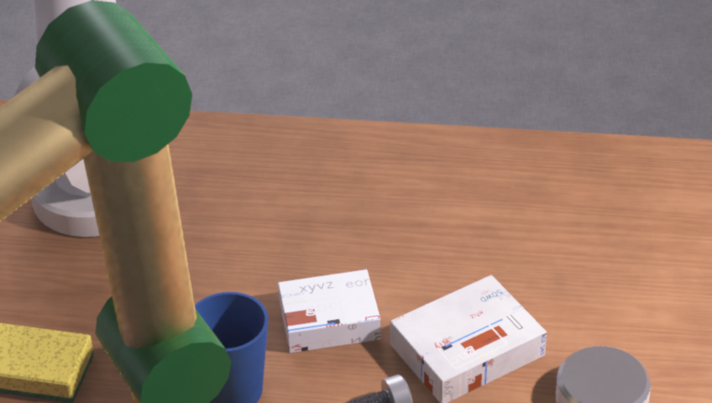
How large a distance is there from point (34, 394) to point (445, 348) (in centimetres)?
38.9

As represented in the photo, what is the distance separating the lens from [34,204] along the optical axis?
1.679 meters

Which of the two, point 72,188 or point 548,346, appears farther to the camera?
point 72,188

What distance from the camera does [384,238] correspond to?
5.426 ft

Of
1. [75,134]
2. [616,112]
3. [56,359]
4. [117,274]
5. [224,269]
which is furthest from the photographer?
[616,112]

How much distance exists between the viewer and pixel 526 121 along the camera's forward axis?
3.009 meters

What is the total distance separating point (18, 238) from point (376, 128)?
0.413 m

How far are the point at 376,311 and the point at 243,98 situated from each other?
1596mm

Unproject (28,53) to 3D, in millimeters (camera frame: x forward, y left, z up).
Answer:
(3210, 660, 299)

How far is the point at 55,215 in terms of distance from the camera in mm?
1652

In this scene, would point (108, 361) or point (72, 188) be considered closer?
point (108, 361)

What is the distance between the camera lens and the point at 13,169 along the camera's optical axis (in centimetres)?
105.9

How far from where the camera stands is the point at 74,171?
1600 millimetres

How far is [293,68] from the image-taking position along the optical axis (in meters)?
3.151

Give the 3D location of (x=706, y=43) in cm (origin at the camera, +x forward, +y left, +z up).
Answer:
(317.9, -69.9, 31.6)

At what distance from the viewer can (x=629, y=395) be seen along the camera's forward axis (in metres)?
1.440

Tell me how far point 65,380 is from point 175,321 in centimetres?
26.9
